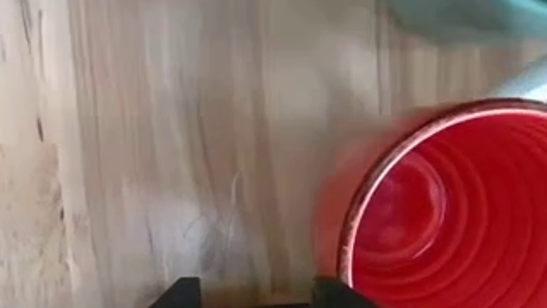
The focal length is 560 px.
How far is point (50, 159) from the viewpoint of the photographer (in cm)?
23.8

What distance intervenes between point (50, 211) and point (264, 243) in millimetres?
98

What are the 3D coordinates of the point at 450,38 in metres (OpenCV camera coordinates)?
(0.073, -0.048, 0.249)

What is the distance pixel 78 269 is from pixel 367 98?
0.495ft

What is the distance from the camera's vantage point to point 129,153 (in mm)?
242

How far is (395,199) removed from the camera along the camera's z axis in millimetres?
242

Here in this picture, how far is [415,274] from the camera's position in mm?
238

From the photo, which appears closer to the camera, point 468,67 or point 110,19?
point 110,19

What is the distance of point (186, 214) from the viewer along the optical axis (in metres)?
0.246

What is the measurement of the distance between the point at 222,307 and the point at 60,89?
121mm

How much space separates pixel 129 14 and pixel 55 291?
0.128 m

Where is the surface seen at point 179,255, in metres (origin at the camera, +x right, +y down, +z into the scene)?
(-0.043, 0.046, 0.247)

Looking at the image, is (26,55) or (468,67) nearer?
(26,55)

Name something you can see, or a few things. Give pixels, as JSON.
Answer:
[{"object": "red mug", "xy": [501, 247]}]

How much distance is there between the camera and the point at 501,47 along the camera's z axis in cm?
25.9

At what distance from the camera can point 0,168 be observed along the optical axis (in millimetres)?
235

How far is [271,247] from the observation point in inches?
9.93
